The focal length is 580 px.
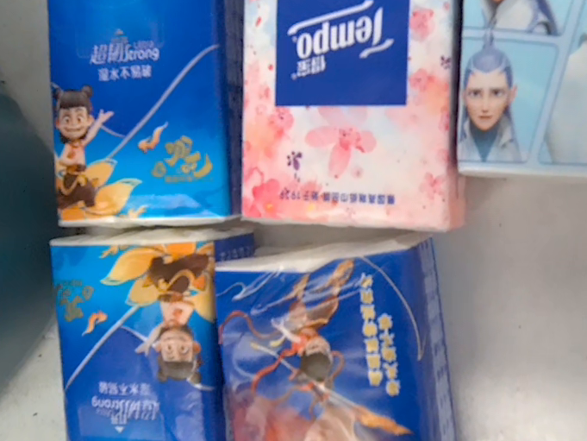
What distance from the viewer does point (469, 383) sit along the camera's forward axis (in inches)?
5.86

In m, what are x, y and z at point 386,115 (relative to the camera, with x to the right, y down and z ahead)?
(0.021, -0.022, 0.125)

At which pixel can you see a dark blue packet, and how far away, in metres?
(349, 382), 0.133 metres

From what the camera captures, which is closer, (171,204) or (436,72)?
(436,72)

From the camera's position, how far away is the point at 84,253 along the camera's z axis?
163 mm

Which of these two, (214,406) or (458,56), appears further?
(214,406)

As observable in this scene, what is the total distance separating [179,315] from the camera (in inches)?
5.97

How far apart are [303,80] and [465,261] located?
0.196 feet

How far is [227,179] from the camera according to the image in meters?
0.15

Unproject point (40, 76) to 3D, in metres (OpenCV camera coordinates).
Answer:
(-0.081, -0.045, 0.207)

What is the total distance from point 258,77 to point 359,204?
1.50 inches

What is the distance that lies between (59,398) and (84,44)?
4.49 inches

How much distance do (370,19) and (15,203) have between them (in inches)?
4.47

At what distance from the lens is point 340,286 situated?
5.23 inches

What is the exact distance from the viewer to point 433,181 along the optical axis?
0.12m

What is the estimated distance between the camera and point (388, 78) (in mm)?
124

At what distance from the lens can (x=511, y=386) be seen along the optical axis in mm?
144
